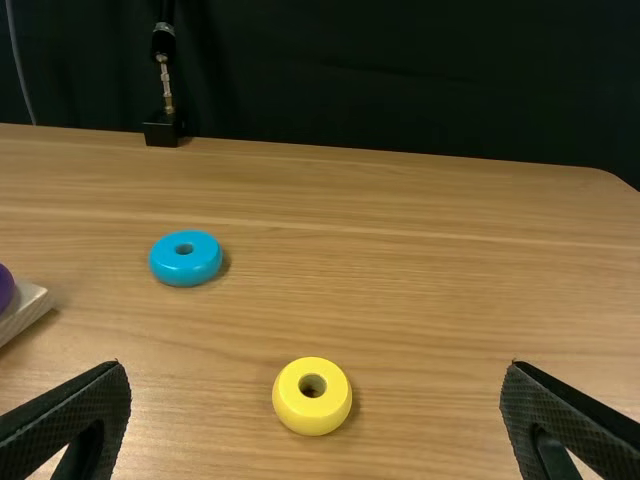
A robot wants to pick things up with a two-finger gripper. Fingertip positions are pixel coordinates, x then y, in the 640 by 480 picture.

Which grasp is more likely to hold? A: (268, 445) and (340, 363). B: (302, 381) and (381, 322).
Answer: A

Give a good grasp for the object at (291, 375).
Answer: [[256, 396], [366, 410]]

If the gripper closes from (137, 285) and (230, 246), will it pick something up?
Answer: Yes

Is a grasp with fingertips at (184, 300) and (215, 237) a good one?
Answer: Yes

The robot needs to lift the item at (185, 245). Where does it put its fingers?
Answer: [[137, 271], [233, 256]]

